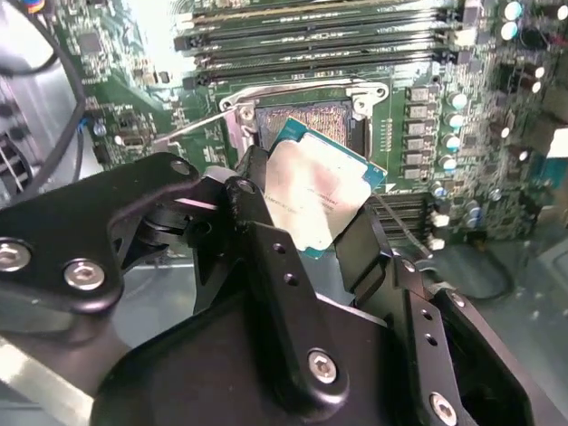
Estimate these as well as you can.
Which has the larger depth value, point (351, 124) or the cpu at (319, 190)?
Point (351, 124).

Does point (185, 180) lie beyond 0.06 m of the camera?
Yep.

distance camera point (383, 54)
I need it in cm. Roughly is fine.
20 cm.

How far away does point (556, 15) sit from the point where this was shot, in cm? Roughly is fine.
19 cm.

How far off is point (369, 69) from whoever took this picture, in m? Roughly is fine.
0.21 m.

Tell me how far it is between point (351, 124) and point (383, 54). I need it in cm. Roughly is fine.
4 cm.

